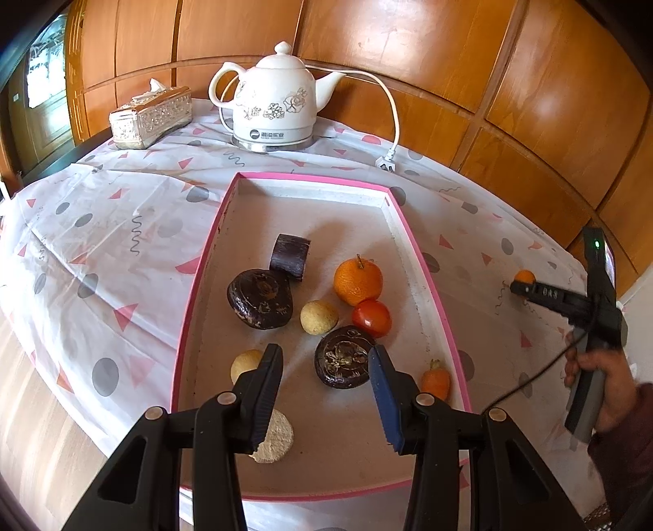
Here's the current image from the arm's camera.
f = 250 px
1. Would the right arm have the shorter reach to the small carrot seen at 436,379, if arms stood at the photo's left and right edges?
Yes
2. Relative to the silver tissue box seen at 151,117, is the camera's pointing error a rightward one?
Yes
3. If a robot cleared objects in order of distance from the camera, nearest first, would the white kettle seen at 278,110 be cleared before the stem seen at 360,261?
No
4. Is a left pan the correct fix for the small carrot seen at 436,379 being off-centre?
No
5. If someone denied that the small carrot seen at 436,379 is nearer the camera than the white kettle seen at 278,110, would they be right or wrong?
Wrong
6. Suppose a robot drags the silver tissue box seen at 151,117 a little to the left. Relative to the image, is that toward the centre or away from the centre?
Away from the centre
